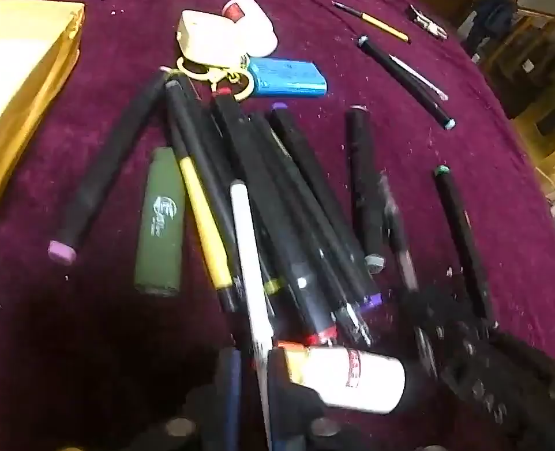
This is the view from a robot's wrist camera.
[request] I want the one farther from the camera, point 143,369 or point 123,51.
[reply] Point 123,51 is farther.
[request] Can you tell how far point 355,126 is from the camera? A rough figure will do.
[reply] Roughly 26 cm from the viewpoint.
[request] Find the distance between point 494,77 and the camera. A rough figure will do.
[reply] Depth: 267 cm.
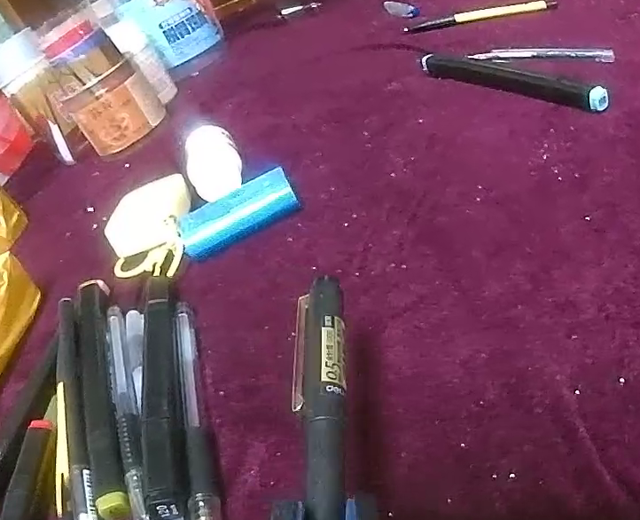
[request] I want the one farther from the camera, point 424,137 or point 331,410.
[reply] Point 424,137 is farther.
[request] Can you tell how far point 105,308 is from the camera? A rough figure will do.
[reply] Roughly 27 cm from the viewpoint.
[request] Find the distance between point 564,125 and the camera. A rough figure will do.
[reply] Depth: 27 cm.
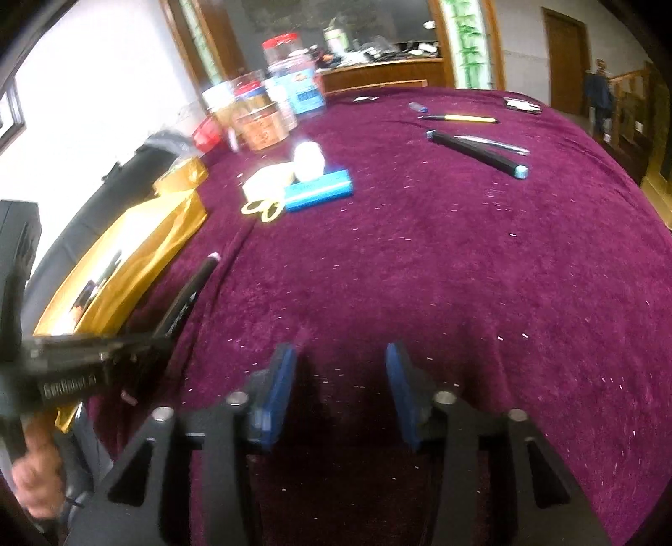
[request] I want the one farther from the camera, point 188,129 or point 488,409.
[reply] Point 188,129 is farther.
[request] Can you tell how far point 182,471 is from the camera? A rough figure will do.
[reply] Roughly 5 cm from the viewpoint.
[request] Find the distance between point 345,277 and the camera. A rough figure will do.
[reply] Depth: 17 cm.
